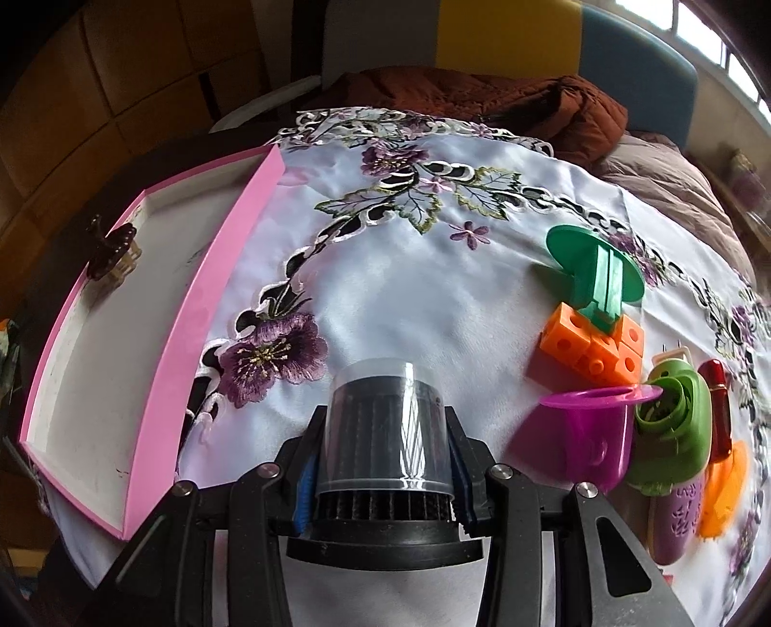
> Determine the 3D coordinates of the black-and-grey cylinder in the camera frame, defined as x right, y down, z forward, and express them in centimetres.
(0.1, 2.6, 8.3)
